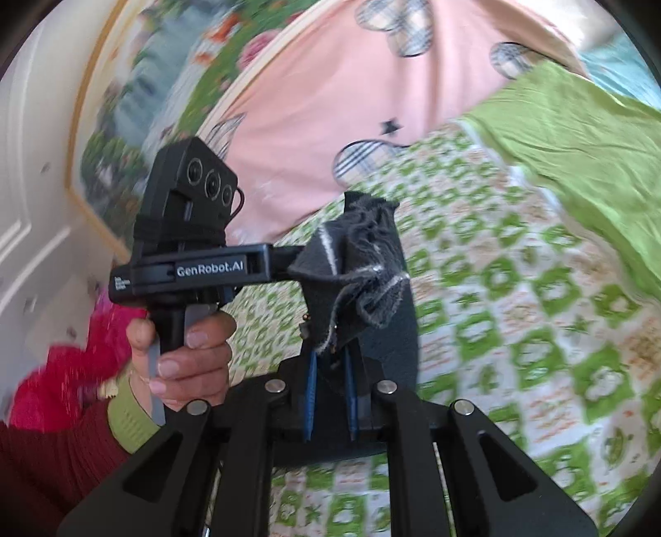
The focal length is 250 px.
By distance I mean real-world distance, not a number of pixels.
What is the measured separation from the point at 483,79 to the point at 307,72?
1.362 feet

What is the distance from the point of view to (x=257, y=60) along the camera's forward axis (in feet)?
1.870

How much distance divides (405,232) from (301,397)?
0.340 m

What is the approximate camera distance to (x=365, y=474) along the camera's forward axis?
15.7 centimetres

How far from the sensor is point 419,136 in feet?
1.597

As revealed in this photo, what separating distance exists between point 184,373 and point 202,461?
104mm

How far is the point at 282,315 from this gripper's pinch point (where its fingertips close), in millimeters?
408

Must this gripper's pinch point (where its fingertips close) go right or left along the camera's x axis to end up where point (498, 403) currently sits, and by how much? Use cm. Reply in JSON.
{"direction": "right", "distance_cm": 11.4}

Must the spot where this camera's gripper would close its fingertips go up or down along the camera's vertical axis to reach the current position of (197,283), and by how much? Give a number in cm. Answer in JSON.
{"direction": "up", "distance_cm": 3.2}

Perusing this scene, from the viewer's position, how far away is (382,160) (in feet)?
1.793

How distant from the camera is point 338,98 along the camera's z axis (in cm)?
48.8

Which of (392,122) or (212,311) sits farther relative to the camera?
(392,122)

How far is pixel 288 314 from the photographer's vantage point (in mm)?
510

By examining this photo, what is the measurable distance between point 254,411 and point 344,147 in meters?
0.592

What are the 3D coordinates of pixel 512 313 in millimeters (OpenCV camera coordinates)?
(155, 35, 169)

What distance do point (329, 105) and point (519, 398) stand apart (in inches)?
24.40

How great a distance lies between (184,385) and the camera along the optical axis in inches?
5.42

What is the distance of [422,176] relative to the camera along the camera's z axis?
42.0 centimetres

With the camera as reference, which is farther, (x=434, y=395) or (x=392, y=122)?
(x=392, y=122)

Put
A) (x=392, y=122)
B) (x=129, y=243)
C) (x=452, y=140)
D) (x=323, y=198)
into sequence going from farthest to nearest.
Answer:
(x=129, y=243) → (x=323, y=198) → (x=392, y=122) → (x=452, y=140)

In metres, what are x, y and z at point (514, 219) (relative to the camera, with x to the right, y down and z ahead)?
(0.208, -0.059, 0.223)

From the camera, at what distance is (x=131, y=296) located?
0.113 meters

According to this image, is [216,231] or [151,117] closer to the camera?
[216,231]

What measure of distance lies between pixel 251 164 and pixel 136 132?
0.772m

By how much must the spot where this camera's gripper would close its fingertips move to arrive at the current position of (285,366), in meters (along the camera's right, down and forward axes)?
(-0.017, -0.001, -0.038)

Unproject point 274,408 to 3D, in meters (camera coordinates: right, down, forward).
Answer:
(-0.017, 0.044, 0.072)

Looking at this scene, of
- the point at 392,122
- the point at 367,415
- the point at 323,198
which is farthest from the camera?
the point at 323,198
